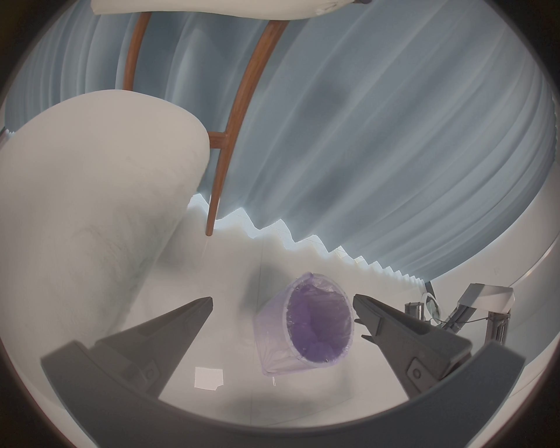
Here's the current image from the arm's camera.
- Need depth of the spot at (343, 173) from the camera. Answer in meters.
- 0.460 meters
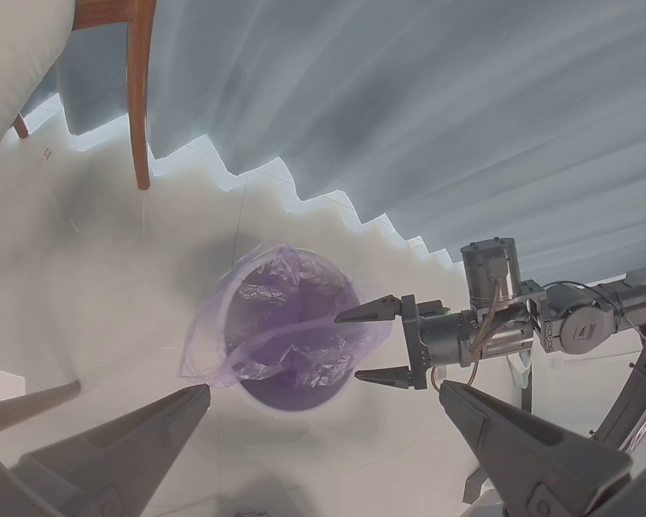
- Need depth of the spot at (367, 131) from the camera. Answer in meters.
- 0.415 meters
